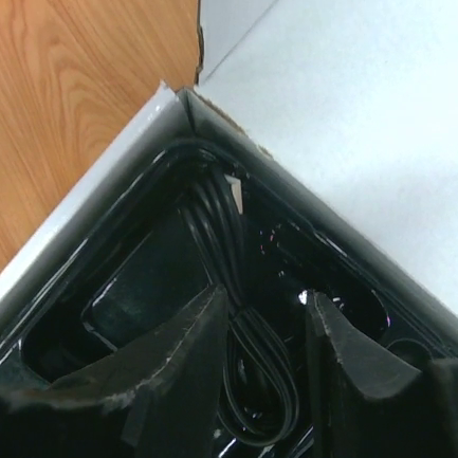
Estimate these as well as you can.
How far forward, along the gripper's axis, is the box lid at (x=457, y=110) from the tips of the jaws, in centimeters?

roughly 5.9 centimeters

